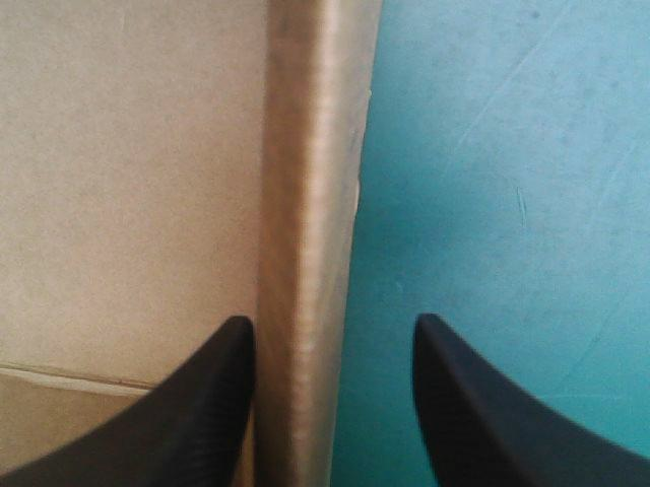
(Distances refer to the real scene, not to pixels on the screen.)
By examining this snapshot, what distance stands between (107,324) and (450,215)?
0.415 ft

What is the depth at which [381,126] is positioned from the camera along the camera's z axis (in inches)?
6.10

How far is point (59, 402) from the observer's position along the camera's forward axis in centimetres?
19.3

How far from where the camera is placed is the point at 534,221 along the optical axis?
15.8 centimetres

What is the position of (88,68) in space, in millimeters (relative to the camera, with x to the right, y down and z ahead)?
(-73, -47, 158)

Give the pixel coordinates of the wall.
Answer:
(304, 254)

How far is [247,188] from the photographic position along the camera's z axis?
164 mm

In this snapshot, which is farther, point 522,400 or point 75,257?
point 75,257

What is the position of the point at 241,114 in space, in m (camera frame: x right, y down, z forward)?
(-0.026, -0.033, 0.157)

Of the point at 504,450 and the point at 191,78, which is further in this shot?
the point at 191,78

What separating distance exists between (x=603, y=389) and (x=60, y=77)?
0.672 ft

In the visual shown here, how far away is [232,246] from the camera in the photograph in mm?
170

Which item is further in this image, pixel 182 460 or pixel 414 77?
pixel 414 77

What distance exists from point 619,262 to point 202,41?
146mm

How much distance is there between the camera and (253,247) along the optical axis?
0.17m

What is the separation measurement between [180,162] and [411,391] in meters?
0.10

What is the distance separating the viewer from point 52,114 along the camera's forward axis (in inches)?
6.41

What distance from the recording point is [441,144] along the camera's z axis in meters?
0.15
